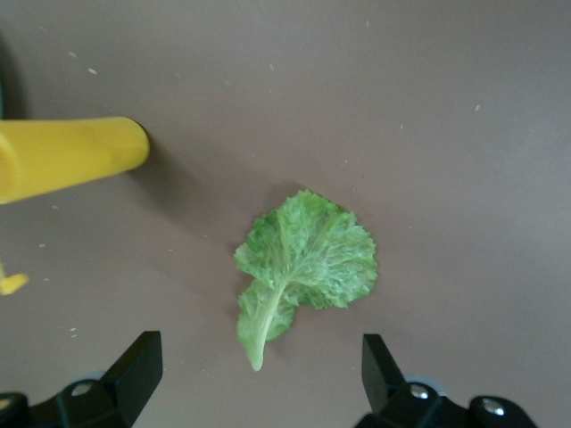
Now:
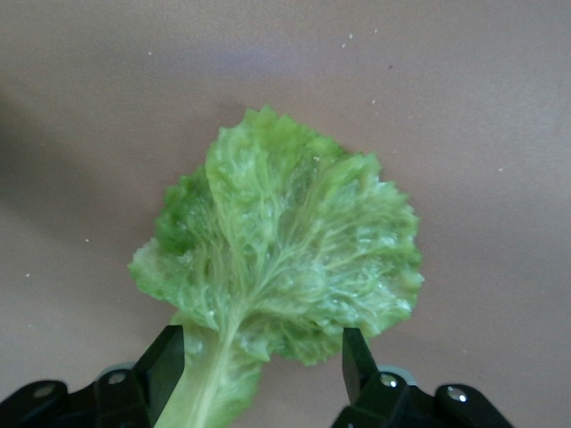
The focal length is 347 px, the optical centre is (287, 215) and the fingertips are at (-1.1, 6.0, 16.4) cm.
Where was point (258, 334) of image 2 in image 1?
[293, 292]
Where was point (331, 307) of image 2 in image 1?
[329, 284]
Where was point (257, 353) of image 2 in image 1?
[292, 301]
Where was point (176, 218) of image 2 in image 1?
[257, 234]
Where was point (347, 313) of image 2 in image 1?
[337, 288]
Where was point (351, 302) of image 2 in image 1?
[340, 283]
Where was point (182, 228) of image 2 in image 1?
[260, 239]
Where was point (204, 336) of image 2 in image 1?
[267, 292]
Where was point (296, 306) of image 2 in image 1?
[312, 281]
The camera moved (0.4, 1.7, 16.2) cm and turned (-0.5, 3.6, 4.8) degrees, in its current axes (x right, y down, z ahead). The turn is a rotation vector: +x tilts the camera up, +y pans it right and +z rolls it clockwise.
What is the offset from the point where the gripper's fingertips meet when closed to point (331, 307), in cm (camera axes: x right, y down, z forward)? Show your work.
Match in image 1: (329, 284)
Lens distortion: small
Corrected for the turn = (329, 284) rotated by (0.5, -3.6, -4.8) degrees = (312, 278)
Shift in y = 278 - 307 = -29 px
Pixels from centre = 278 - 215 = 63 px
Depth = (focal length * move down - pixels from centre * move ahead) / shift = (347 * 1.7 - 63 * 16.2) / (-29) = (589.9 - 1020.6) / (-29) = -430.7 / (-29) = 14.9 cm
Right of the camera = (x - centre x) * depth / focal length = (331 - 287) * 14.9 / 347 = 1.9 cm
Down from the camera = (y - centre y) * depth / focal length = (307 - 215) * 14.9 / 347 = 4.0 cm
From the fingertips = (right, down, depth) - fingertips = (1.9, 4.0, 14.9) - (-1.1, 6.0, 16.4) = (3.0, -2.0, -1.5) cm
Would closing now pinch that exact spot? no
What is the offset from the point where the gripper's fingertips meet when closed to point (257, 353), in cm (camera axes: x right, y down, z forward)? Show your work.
Match in image 1: (292, 301)
Lens distortion: small
Corrected for the turn = (292, 301) rotated by (0.5, -3.6, -4.8) degrees = (277, 298)
Shift in y = 298 - 353 = -55 px
Pixels from centre = 298 - 215 = 83 px
Depth = (focal length * move down - pixels from centre * move ahead) / shift = (347 * 1.7 - 83 * 16.2) / (-55) = (589.9 - 1344.6) / (-55) = -754.7 / (-55) = 13.7 cm
Right of the camera = (x - centre x) * depth / focal length = (257 - 287) * 13.7 / 347 = -1.2 cm
Down from the camera = (y - centre y) * depth / focal length = (353 - 215) * 13.7 / 347 = 5.4 cm
From the fingertips = (right, down, depth) - fingertips = (-1.2, 5.4, 13.7) - (-1.1, 6.0, 16.4) = (-0.1, -0.6, -2.7) cm
Would closing now pinch that exact spot? maybe
